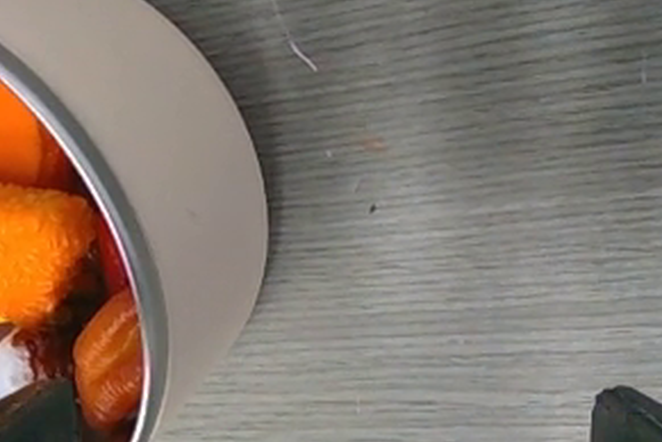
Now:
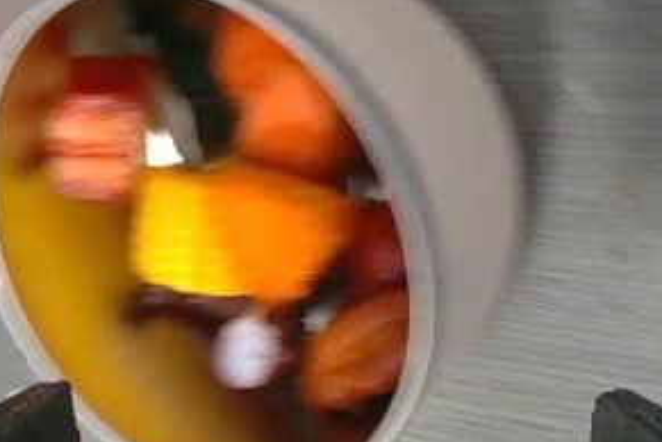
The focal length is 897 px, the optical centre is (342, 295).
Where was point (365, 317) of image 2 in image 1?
[109, 316]
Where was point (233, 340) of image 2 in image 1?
out of view
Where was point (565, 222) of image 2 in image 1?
[316, 187]
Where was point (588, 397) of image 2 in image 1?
[383, 365]
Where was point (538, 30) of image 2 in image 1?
out of view
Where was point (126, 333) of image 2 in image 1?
out of view
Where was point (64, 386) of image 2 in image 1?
moved
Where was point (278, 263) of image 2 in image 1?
[19, 278]
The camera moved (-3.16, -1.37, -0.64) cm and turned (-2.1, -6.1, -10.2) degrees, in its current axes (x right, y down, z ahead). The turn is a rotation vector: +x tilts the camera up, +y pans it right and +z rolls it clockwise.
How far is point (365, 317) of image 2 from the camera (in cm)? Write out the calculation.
Match in image 1: (109, 316)
Lens distortion: small
With the camera's turn undone = (109, 316) rotated by (2.1, 6.1, 10.2) degrees = (211, 251)
Parallax in x = 211 - 365 = -154 px
Pixels from centre = 211 - 342 = -131 px
Depth = (focal length * move right - pixels from centre * move ahead) / parallax = (897 * (-3.16) - (-131) * (-0.64)) / (-154) = (-2834.52 - 83.84) / (-154) = -2918.36 / (-154) = 19.0 cm
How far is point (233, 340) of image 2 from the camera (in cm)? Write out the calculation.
Match in image 1: out of view, so can't triangulate
Depth by eye ~ 20.9 cm
